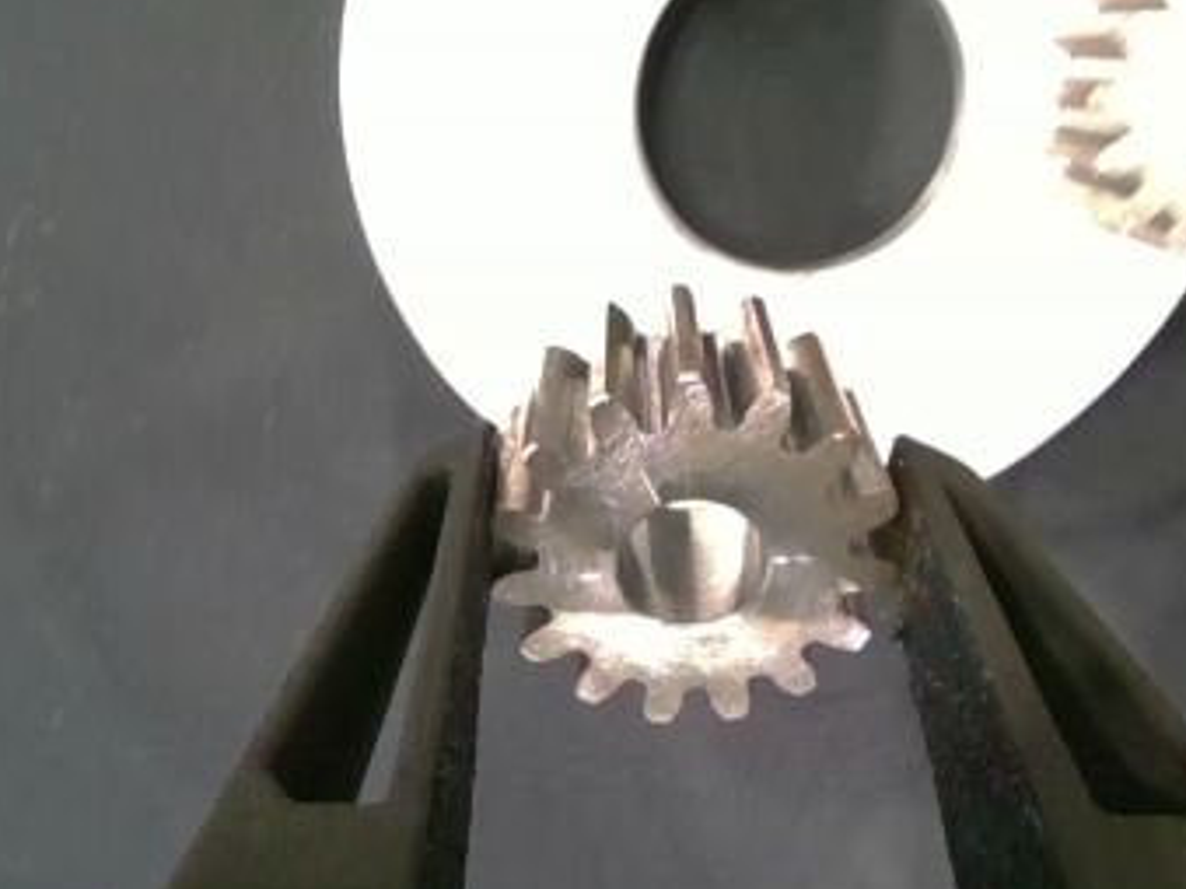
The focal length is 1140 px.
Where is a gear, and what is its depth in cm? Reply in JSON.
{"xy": [701, 498], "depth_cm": 11.1}
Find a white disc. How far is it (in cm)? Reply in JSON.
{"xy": [995, 309], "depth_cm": 18.7}
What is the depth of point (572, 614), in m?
0.117
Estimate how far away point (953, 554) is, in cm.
10.1
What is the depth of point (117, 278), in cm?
18.7
